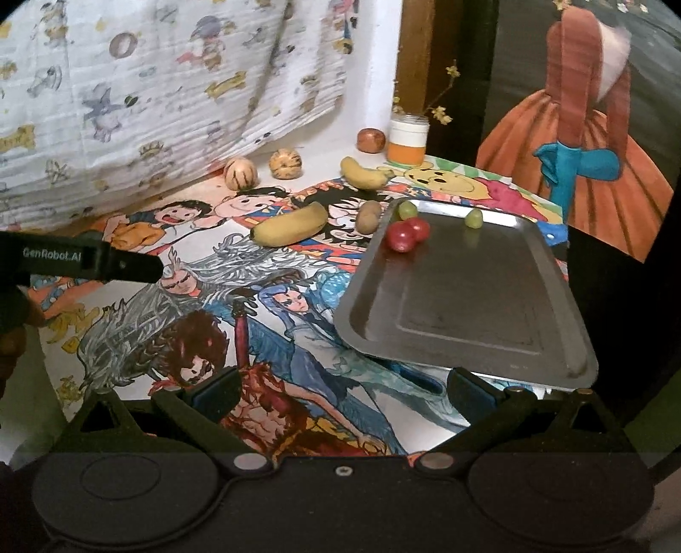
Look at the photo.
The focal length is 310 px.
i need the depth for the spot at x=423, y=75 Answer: It's 57.2 centimeters away.
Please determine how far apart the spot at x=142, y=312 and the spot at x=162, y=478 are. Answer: approx 21.2 centimeters
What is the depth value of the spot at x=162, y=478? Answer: About 4.2 centimeters.
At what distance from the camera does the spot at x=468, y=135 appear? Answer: Somewhere near 77.6 centimeters.
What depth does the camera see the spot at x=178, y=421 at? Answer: Maybe 6.5 centimeters.
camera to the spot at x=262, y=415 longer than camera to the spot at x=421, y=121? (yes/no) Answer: no
